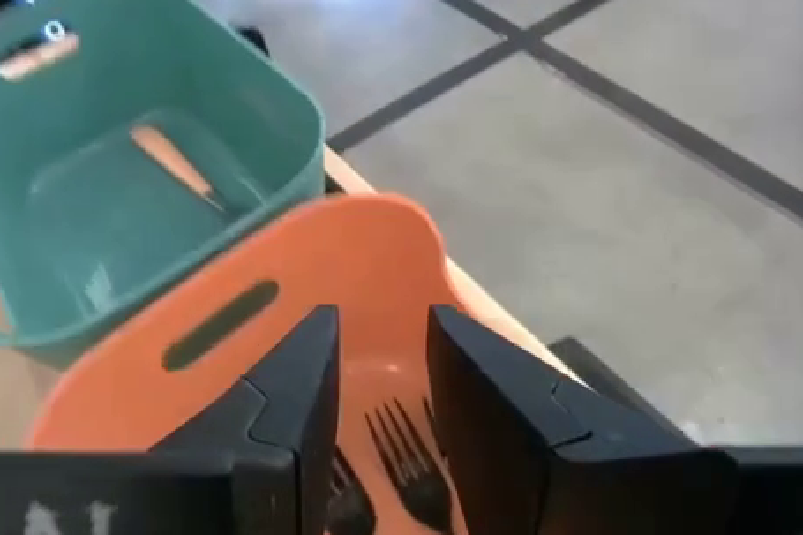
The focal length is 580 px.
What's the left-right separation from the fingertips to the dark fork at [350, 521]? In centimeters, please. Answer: 0.7 cm left or so.
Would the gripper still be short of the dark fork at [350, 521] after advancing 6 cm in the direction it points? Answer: Yes.
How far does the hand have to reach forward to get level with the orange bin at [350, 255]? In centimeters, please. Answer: About 14.9 cm, forward only.
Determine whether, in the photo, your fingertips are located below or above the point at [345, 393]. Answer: In the photo, the fingertips are above the point at [345, 393].
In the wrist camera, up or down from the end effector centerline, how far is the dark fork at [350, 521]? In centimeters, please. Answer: About 16.9 cm down.
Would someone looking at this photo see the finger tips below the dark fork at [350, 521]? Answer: No.
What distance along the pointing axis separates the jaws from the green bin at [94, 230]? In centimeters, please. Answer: 29.6 cm or so.
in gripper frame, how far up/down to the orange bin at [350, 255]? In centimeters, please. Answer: Shift 4.5 cm down.
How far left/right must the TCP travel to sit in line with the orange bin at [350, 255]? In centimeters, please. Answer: Roughly 0.7 cm left.
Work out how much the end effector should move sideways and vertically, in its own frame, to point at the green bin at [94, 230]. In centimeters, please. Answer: Move 19.1 cm left and 8.7 cm down.
